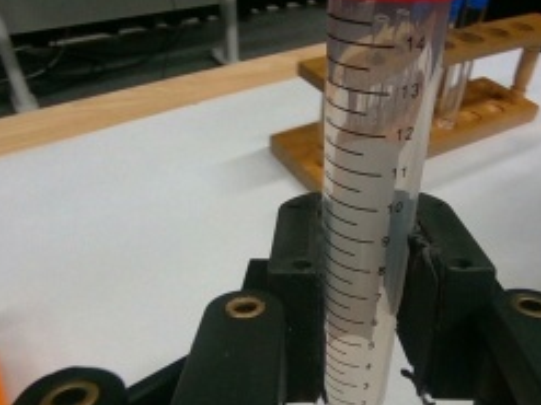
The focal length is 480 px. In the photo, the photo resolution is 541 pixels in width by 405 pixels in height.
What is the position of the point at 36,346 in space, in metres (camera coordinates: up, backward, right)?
(-0.071, -0.240, -0.113)

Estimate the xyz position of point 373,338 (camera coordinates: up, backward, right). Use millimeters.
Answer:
(-27, -92, 20)

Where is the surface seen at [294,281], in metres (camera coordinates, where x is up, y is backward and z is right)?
(-0.012, -0.070, 0.004)

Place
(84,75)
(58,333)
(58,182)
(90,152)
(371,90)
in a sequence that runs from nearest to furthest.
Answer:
(371,90) < (58,333) < (58,182) < (90,152) < (84,75)

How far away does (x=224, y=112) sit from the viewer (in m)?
0.418

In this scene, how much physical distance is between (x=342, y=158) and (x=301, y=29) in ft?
7.872

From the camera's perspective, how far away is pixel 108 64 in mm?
1952

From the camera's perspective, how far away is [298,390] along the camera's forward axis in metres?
0.084

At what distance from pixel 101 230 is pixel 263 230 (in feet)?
0.327

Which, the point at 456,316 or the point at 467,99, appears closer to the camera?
the point at 456,316

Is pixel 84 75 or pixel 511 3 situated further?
pixel 84 75

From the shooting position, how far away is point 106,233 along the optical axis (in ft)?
0.989

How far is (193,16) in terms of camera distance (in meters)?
2.258

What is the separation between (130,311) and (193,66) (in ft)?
5.918

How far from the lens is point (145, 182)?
34.2 centimetres

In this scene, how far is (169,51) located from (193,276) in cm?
195.3

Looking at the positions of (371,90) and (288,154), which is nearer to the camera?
(371,90)

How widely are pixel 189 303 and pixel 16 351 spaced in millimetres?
83

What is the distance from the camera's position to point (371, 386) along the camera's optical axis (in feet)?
0.321

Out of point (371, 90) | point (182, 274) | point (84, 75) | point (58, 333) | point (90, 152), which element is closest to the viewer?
point (371, 90)

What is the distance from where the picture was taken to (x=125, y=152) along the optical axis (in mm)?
370

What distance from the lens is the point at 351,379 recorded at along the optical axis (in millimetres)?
97

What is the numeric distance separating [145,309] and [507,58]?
0.481m
